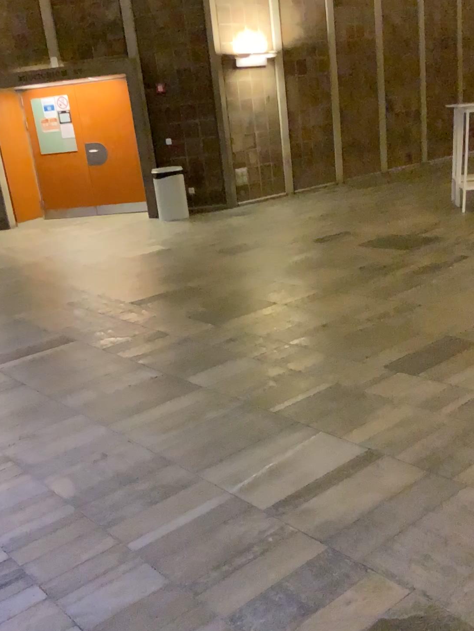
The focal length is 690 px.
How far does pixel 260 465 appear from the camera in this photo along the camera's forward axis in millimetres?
2775

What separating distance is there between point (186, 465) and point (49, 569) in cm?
74

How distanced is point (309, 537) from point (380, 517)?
0.86 ft

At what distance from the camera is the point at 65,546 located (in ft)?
7.83

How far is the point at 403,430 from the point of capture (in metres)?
2.93

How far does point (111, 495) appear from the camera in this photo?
8.82 ft

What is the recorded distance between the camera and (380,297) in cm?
483

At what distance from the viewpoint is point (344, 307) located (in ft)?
15.5

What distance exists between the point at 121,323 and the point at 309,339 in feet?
4.91

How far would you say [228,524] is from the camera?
94.9 inches

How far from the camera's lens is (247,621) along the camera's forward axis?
6.30 feet

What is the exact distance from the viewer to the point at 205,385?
12.1 feet

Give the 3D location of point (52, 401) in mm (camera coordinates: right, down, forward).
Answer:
(-990, 463, 3725)

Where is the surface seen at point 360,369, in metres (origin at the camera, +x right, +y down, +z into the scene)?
(0.66, 0.29, 3.66)

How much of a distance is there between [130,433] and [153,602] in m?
1.22

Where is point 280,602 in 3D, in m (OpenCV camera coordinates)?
(0.13, 0.84, 1.98)
